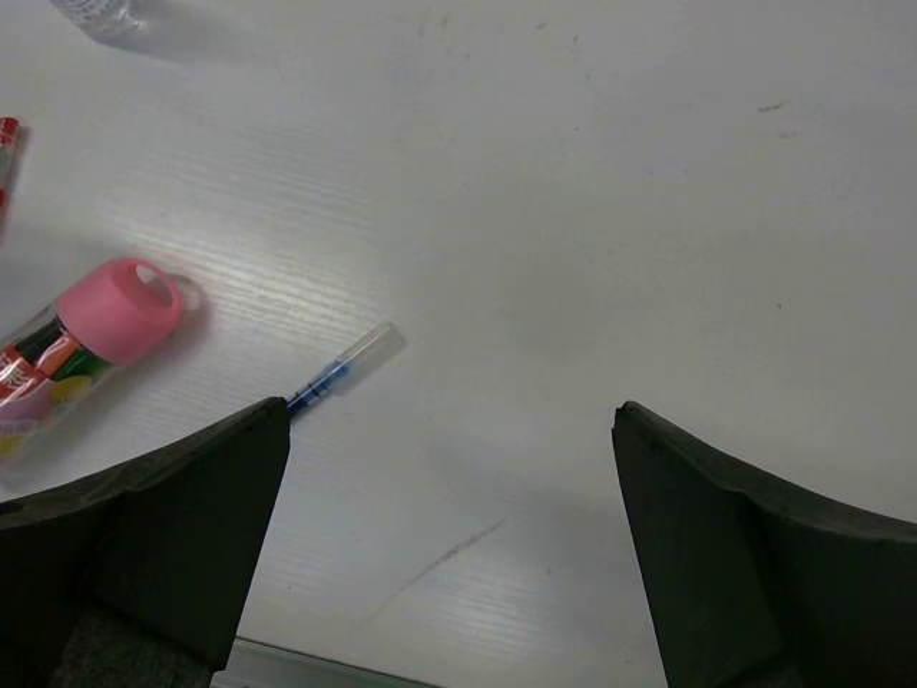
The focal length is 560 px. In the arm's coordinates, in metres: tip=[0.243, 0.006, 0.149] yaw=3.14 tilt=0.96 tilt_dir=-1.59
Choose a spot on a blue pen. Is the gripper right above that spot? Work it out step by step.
Blue pen: at (337, 370)
Spot straight below the gripper: (456, 402)
Error right in the picture ≈ -0.060 m
Error up in the picture ≈ 0.016 m
Picture right, in the arm's axes = (cos(yaw), sin(yaw)) = (cos(3.14), sin(3.14)) = (-1.000, 0.002)
Picture up, in the arm's axes = (-sin(yaw), cos(yaw)) = (-0.002, -1.000)
Move = error right × picture right + error up × picture up = -0.060 × (-1.000, 0.002) + 0.016 × (-0.002, -1.000) = (0.060, -0.016) m
Goal = tip + move = (0.243, 0.006) + (0.060, -0.016) = (0.303, -0.010) m
Length of the move = √(0.060² + (-0.016)²) = 0.062 m
Lined up (within 0.02 m)? 0.062 ≥ 0.02, so no
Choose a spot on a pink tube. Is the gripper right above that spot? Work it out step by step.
Pink tube: at (86, 337)
Spot straight below the gripper: (456, 402)
Error right in the picture ≈ -0.162 m
Error up in the picture ≈ 0.029 m
Picture right, in the arm's axes = (cos(yaw), sin(yaw)) = (cos(3.14), sin(3.14)) = (-1.000, 0.002)
Picture up, in the arm's axes = (-sin(yaw), cos(yaw)) = (-0.002, -1.000)
Move = error right × picture right + error up × picture up = -0.162 × (-1.000, 0.002) + 0.029 × (-0.002, -1.000) = (0.162, -0.029) m
Goal = tip + move = (0.243, 0.006) + (0.162, -0.029) = (0.405, -0.023) m
Length of the move = √(0.162² + (-0.029)²) = 0.165 m
Lined up (within 0.02 m)? 0.165 ≥ 0.02, so no
